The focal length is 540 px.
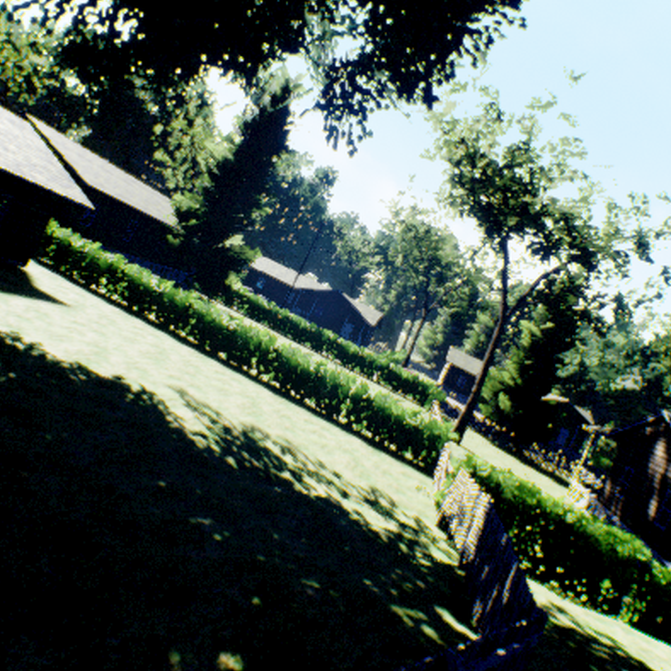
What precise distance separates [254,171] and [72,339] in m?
28.1

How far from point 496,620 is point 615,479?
2653cm

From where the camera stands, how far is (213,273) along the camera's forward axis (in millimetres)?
45402

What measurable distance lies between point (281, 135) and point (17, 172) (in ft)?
87.5

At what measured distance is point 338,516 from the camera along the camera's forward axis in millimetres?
11942

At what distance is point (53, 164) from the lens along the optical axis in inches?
908

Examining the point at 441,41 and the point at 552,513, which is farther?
the point at 552,513

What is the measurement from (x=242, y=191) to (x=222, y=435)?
32.9 metres

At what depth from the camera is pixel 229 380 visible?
2135cm

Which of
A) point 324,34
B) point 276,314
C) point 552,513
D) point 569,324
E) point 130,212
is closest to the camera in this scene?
point 552,513

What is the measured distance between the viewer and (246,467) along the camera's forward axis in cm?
1340

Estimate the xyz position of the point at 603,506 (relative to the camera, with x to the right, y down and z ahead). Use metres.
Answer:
(14.04, 8.71, 30.78)

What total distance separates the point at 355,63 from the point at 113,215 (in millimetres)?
26189

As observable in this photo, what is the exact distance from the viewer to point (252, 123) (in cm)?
4248

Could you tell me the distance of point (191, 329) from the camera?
25085 mm

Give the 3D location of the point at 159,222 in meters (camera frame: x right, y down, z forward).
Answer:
(-14.15, -9.17, 42.20)

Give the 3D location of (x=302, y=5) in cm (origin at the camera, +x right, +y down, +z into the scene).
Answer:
(-99, -961, 1461)

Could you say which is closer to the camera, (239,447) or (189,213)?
(239,447)

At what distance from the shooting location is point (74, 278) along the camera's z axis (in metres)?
26.3

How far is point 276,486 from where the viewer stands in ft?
40.0

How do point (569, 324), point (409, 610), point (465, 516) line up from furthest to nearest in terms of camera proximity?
point (569, 324) → point (465, 516) → point (409, 610)

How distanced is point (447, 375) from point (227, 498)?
240 feet

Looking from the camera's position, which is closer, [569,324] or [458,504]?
[458,504]
